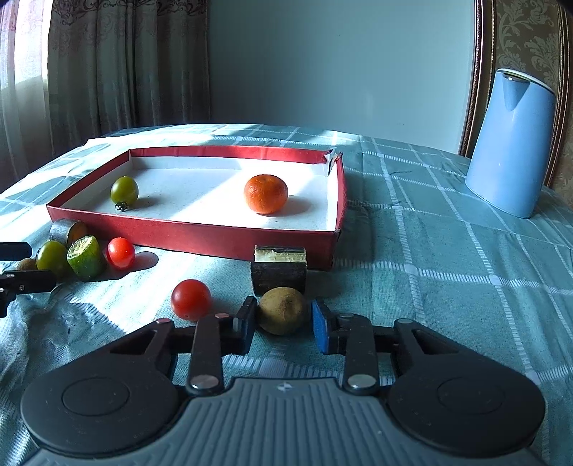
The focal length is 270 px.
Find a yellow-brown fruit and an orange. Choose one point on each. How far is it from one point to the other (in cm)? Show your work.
Yellow-brown fruit: pixel (282, 310), depth ≈ 13.0 cm
Orange: pixel (266, 193), depth ≈ 25.0 cm
Offset in the image plane ≈ 7.9 cm
Depth offset = 25.0 − 13.0 = 12.0 cm
Straight-line distance = √(offset in the image plane² + depth offset²) = √(7.9² + 12.0²) = 14.4 cm
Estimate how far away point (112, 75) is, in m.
0.710
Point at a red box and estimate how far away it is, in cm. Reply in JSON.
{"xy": [214, 236], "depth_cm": 19.6}
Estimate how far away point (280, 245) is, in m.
0.191
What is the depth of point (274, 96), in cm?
109.9
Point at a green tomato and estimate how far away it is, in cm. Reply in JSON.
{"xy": [124, 190], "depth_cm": 25.7}
